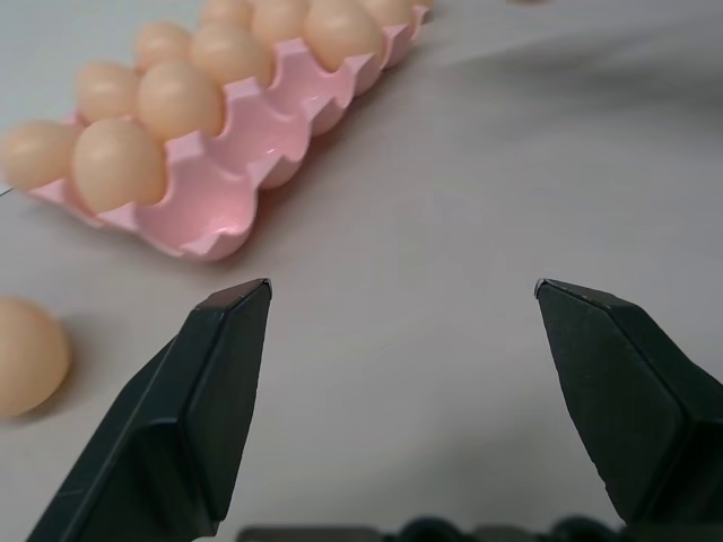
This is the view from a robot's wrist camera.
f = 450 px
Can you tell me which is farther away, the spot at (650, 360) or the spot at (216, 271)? the spot at (216, 271)
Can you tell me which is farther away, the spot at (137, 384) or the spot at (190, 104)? the spot at (190, 104)
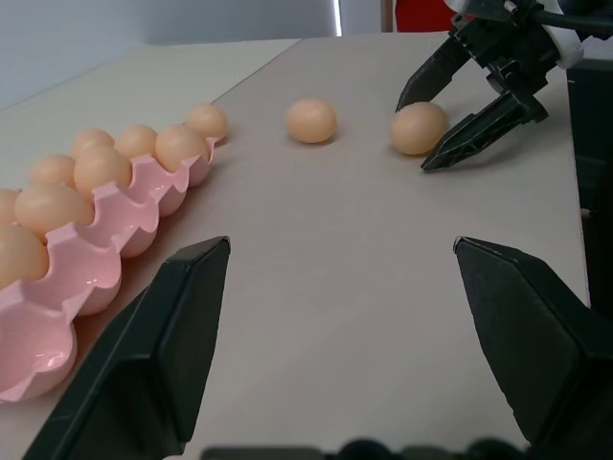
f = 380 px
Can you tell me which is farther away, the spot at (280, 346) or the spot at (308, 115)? the spot at (308, 115)
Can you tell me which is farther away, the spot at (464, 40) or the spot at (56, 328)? the spot at (464, 40)
